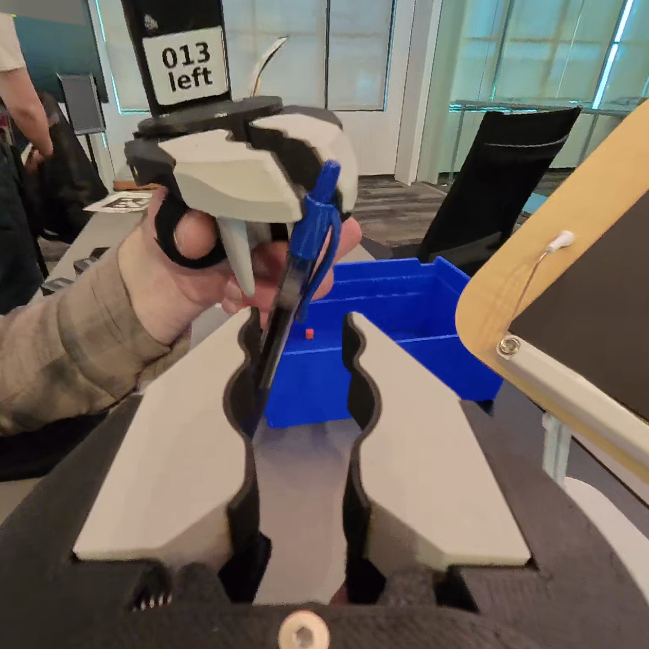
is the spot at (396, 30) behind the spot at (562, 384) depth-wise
yes
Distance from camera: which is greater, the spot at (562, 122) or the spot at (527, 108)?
the spot at (527, 108)
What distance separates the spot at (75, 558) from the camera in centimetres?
5.8 cm
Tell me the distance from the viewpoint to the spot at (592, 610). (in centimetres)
5.6 cm
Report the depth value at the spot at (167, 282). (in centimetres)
27.5 cm
